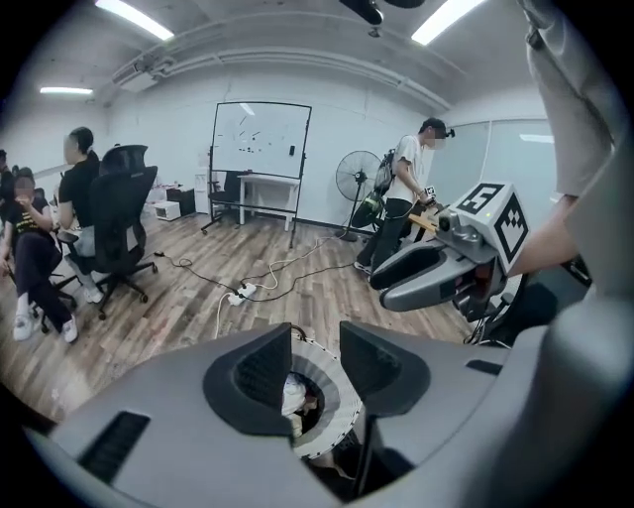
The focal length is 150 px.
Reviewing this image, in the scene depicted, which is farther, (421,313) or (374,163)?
(374,163)

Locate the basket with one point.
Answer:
(336, 418)

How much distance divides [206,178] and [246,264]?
1.990m

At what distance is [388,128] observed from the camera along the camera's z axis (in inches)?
80.15

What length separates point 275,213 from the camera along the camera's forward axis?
2760 mm

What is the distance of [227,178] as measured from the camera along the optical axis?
89.21 inches

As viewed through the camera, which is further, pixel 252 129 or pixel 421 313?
pixel 252 129

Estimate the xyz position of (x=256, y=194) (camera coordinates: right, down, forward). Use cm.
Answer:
(-105.1, -99.3, 247.5)

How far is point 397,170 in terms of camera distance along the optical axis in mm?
1032

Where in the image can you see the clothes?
(292, 394)

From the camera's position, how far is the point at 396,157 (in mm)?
1035

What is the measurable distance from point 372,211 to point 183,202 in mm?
3020

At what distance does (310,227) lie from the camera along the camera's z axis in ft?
8.766

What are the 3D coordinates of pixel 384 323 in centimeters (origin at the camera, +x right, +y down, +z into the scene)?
(55.1, 58.0, 104.8)

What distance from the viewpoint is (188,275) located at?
42.51 inches

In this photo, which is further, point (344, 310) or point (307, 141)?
point (307, 141)

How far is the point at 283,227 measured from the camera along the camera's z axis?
243.3 centimetres

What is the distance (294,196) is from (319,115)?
1463 millimetres

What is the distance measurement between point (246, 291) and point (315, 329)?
1.926ft
